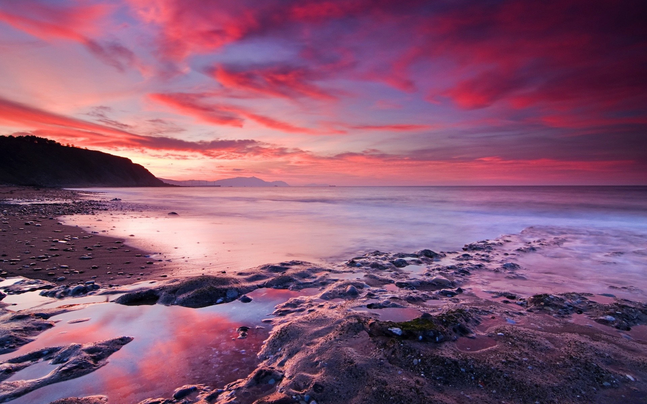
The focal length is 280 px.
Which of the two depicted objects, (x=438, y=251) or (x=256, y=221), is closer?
(x=438, y=251)

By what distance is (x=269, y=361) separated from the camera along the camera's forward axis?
3018mm

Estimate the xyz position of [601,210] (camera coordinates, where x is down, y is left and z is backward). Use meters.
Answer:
(0.75, -25.21, -25.81)

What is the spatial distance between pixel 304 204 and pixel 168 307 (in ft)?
95.6

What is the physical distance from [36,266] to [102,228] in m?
6.20

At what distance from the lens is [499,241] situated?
33.7ft

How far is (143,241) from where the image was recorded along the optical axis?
930 cm

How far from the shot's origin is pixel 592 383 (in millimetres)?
2615

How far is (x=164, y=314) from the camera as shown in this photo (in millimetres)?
4039

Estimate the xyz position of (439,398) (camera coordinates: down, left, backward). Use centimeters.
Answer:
(165, -97, -239)

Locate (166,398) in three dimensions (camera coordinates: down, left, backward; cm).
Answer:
(170, 135, -246)

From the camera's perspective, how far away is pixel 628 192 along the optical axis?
2955 inches

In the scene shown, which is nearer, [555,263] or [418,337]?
[418,337]

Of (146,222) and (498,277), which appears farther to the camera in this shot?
(146,222)

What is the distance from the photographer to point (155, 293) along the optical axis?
4711mm

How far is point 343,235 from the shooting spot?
11.9 meters

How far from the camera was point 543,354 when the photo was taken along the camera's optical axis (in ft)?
10.0

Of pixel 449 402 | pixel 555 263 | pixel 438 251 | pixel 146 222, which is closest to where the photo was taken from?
pixel 449 402

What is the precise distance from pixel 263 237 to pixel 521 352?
901 centimetres

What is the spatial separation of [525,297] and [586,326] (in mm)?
1100

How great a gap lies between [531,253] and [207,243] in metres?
10.1

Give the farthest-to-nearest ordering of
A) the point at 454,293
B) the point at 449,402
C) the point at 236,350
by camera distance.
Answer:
1. the point at 454,293
2. the point at 236,350
3. the point at 449,402

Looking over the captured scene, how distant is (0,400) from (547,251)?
1143cm
